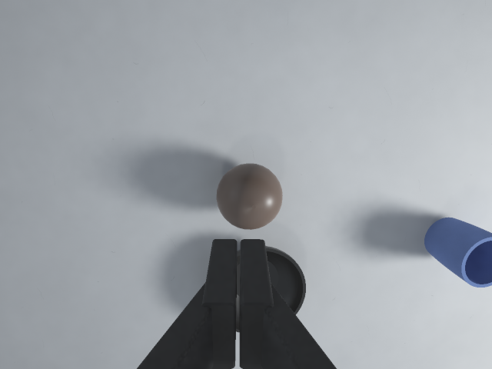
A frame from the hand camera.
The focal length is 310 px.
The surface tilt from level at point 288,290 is 40 degrees.
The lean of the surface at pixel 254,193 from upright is 68 degrees.
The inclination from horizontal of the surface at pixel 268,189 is 39 degrees.
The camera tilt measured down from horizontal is 74 degrees.
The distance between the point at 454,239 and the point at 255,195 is 20.0 centimeters.
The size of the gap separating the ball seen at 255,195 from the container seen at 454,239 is 16.8 centimeters.
